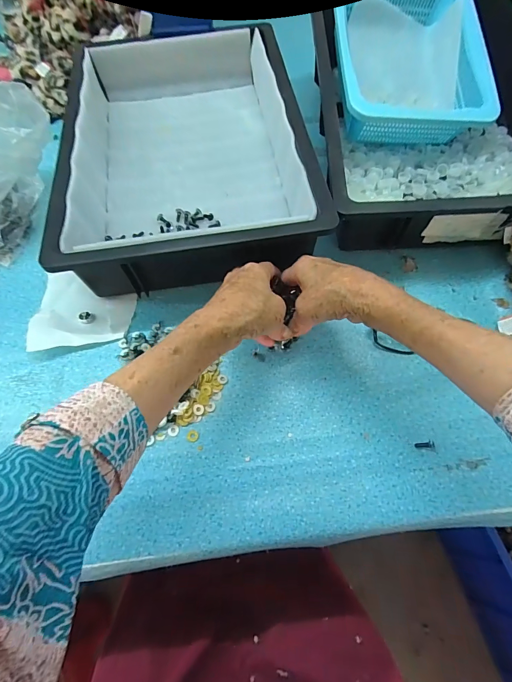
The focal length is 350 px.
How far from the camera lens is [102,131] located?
0.531 meters

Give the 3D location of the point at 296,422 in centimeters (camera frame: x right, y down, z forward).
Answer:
(4.2, 8.6, 36.3)

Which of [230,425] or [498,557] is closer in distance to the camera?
[230,425]

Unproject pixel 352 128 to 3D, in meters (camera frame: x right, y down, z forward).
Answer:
(0.137, -0.304, 0.495)

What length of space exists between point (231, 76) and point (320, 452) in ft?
2.055

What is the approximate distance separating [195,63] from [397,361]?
0.581 metres

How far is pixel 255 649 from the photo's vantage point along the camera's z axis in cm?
41.3

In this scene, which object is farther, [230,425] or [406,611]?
[406,611]

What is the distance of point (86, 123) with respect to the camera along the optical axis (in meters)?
0.468

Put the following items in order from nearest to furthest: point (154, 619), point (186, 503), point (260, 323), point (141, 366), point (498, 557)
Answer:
point (141, 366)
point (260, 323)
point (186, 503)
point (154, 619)
point (498, 557)

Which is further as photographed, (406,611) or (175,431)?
(406,611)

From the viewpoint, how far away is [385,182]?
48.3cm

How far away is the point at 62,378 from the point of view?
0.392 meters

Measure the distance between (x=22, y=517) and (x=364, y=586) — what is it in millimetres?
966

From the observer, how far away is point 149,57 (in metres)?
0.556

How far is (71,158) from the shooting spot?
16.27 inches

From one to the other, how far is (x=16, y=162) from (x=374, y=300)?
0.461 m

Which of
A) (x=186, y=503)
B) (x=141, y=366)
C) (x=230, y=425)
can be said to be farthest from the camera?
(x=230, y=425)

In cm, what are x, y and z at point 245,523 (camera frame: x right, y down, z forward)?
(-1.0, 16.8, 31.9)

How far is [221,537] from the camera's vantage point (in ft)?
1.034

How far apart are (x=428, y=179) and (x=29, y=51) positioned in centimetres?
67.9

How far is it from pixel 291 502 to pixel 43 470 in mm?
220

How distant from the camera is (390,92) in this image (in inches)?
20.96
